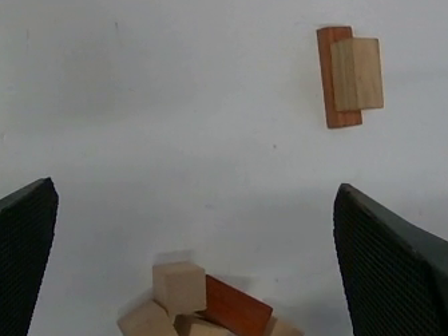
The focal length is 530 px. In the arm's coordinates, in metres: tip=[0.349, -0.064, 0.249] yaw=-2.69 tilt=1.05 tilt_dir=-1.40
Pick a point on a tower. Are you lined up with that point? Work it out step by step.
Tower: at (349, 76)
Going straight down, the gripper lands at: (56, 182)
Error right in the image ≈ 0.231 m
Error up in the image ≈ 0.090 m
Image right, in the arm's axes = (cos(yaw), sin(yaw)) = (cos(-2.69), sin(-2.69)) = (-0.900, -0.436)
Image up, in the arm's axes = (-sin(yaw), cos(yaw)) = (0.436, -0.900)
Move = error right * image right + error up * image up = 0.231 * (-0.900, -0.436) + 0.090 * (0.436, -0.900) = (-0.169, -0.182) m
New position = tip + move = (0.349, -0.064) + (-0.169, -0.182) = (0.180, -0.246) m
Distance to move = sqrt((-0.169)^2 + (-0.182)^2) = 0.248 m
Lined up (within 0.02 m)? 0.248 >= 0.02, so no
